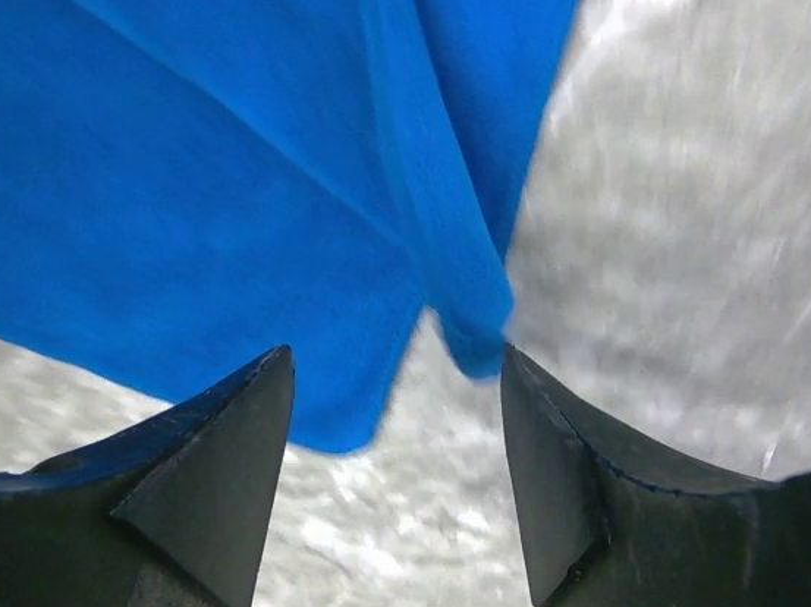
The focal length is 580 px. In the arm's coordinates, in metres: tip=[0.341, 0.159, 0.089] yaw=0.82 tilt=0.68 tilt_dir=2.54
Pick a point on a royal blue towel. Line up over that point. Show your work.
Royal blue towel: at (216, 153)
Where the gripper would land: (425, 299)
Offset right in the picture ≈ -0.081 m
Offset up in the picture ≈ 0.056 m
Picture right, in the arm's axes = (cos(yaw), sin(yaw)) = (cos(0.82), sin(0.82)) = (0.682, 0.731)
Picture up, in the arm's axes = (-sin(yaw), cos(yaw)) = (-0.731, 0.682)
Move = offset right * picture right + offset up * picture up = -0.081 * (0.682, 0.731) + 0.056 * (-0.731, 0.682) = (-0.096, -0.021) m
Goal = tip + move = (0.341, 0.159) + (-0.096, -0.021) = (0.245, 0.138) m
Distance to move = sqrt((-0.096)^2 + (-0.021)^2) = 0.098 m
Lined up to begin with (within 0.02 m)? 0.098 >= 0.02, so no
